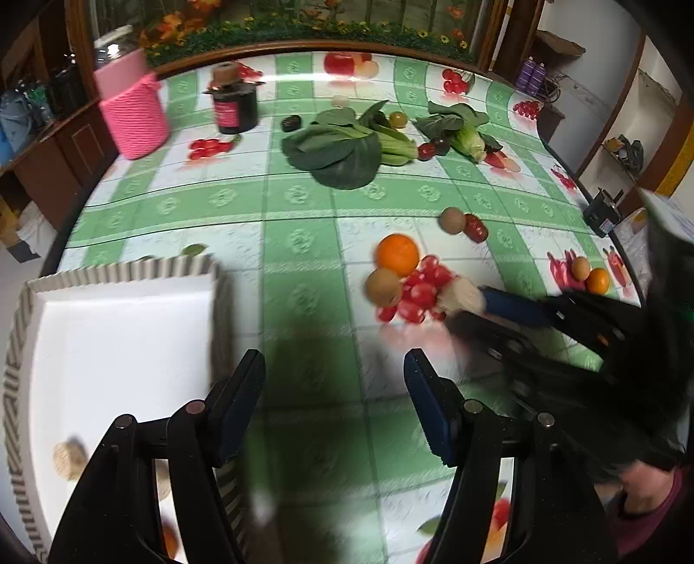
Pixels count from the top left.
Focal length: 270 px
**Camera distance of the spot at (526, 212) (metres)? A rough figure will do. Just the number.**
0.25

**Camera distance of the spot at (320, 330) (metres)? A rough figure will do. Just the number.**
0.17

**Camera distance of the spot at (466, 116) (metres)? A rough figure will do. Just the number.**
0.28

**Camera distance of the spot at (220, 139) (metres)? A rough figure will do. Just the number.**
0.27

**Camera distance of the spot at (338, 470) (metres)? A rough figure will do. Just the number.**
0.12

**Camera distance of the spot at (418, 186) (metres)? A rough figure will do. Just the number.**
0.24

